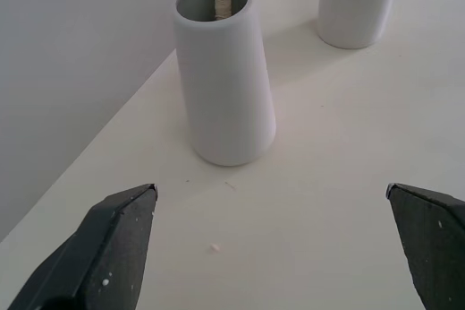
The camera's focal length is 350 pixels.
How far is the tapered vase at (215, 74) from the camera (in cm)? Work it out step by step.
Real size: about 6.5 cm
Opposite edges: (180, 80), (266, 66)
Apparent size = sqrt((266 - 180)^2 + (80 - 66)^2) = 87 px
Depth = focal length * real size / apparent size = 350 * 6.5 / 87 = 26.1 cm
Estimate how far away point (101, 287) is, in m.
0.064
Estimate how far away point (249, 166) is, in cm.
32.2
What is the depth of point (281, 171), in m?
0.315
